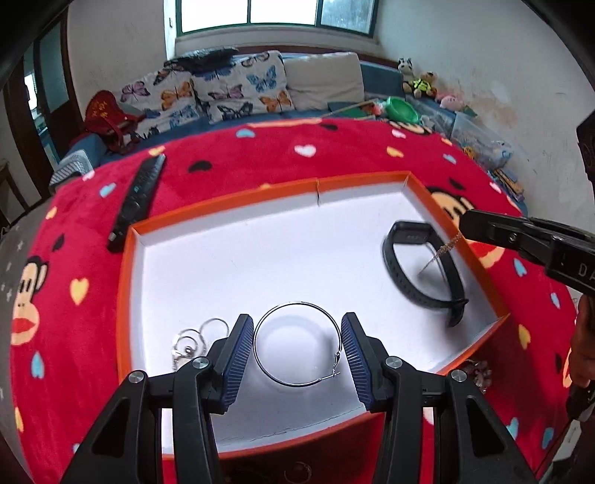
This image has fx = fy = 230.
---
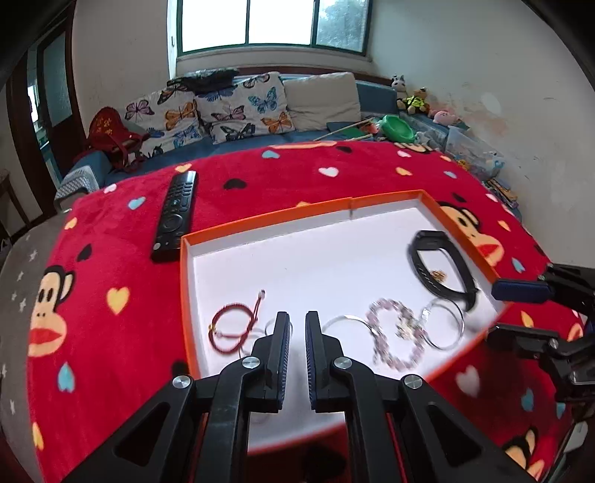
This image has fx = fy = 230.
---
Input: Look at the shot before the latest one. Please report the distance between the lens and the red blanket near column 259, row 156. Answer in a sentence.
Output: It's about 28.1 cm away.
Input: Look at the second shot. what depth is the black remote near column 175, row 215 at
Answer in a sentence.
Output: The depth is 23.3 cm.
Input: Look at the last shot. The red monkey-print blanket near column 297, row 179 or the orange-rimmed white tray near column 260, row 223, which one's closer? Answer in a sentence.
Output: It's the orange-rimmed white tray.
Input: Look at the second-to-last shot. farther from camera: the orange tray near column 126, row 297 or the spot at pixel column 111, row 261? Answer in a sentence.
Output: The more distant is the spot at pixel column 111, row 261.
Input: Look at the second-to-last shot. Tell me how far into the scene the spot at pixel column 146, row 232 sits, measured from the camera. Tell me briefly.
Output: 17.9 cm.
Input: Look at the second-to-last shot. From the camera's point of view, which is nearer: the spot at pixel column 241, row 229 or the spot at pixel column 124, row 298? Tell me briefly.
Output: The spot at pixel column 124, row 298, it seems.
